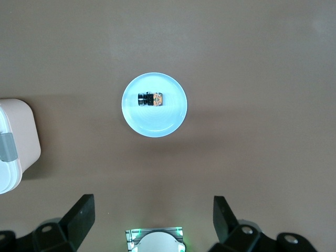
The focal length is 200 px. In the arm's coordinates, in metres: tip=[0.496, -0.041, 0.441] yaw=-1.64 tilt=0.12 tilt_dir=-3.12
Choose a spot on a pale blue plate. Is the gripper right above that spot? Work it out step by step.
Pale blue plate: at (157, 123)
Where the gripper would land: (162, 112)
Error right in the image ≈ -0.016 m
Error up in the image ≈ -0.033 m
Image right, in the arm's axes = (cos(yaw), sin(yaw)) = (cos(-1.64), sin(-1.64)) = (-0.069, -0.998)
Image up, in the arm's axes = (-sin(yaw), cos(yaw)) = (0.998, -0.069)
Move = error right × image right + error up × image up = -0.016 × (-0.069, -0.998) + (-0.033) × (0.998, -0.069) = (-0.032, 0.018) m
Target = tip + move = (0.496, -0.041) + (-0.032, 0.018) = (0.464, -0.023) m
Distance to move = √((-0.032)² + 0.018²) = 0.037 m
Lined up (within 0.02 m)? 0.037 ≥ 0.02, so no
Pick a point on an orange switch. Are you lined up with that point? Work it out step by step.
Orange switch: at (150, 98)
Where the gripper would land: (162, 112)
Error right in the image ≈ -0.030 m
Error up in the image ≈ 0.042 m
Image right, in the arm's axes = (cos(yaw), sin(yaw)) = (cos(-1.64), sin(-1.64)) = (-0.069, -0.998)
Image up, in the arm's axes = (-sin(yaw), cos(yaw)) = (0.998, -0.069)
Move = error right × image right + error up × image up = -0.030 × (-0.069, -0.998) + 0.042 × (0.998, -0.069) = (0.044, 0.027) m
Target = tip + move = (0.496, -0.041) + (0.044, 0.027) = (0.540, -0.014) m
Distance to move = √(0.044² + 0.027²) = 0.052 m
Lined up (within 0.02 m)? 0.052 ≥ 0.02, so no
